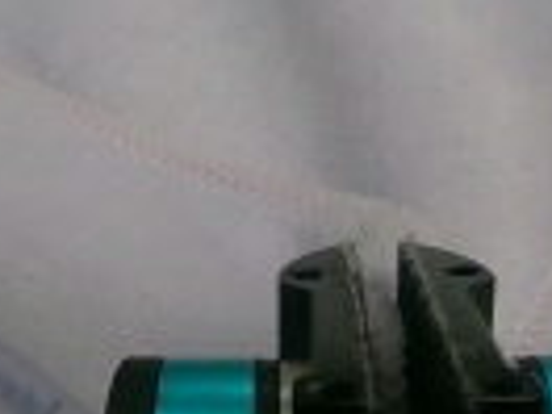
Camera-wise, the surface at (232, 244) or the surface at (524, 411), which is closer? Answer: Closer: the surface at (524, 411)
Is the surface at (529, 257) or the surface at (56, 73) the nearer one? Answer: The closer one is the surface at (529, 257).
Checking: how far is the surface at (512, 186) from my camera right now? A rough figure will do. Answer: About 16 cm.
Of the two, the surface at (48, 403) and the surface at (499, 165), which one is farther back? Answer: The surface at (499, 165) is the farther one.
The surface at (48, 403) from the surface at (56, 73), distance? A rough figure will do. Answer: The distance is about 8 cm.
